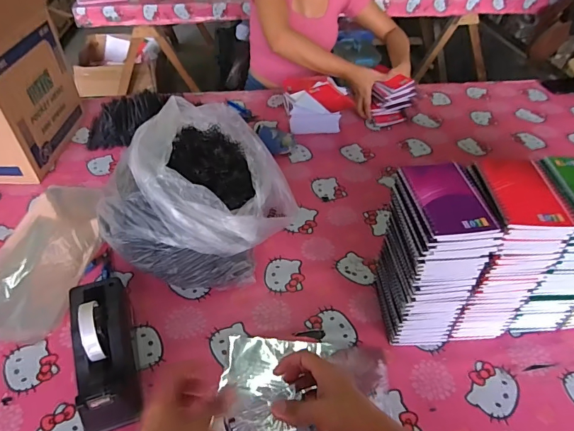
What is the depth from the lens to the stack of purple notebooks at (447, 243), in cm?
61.6
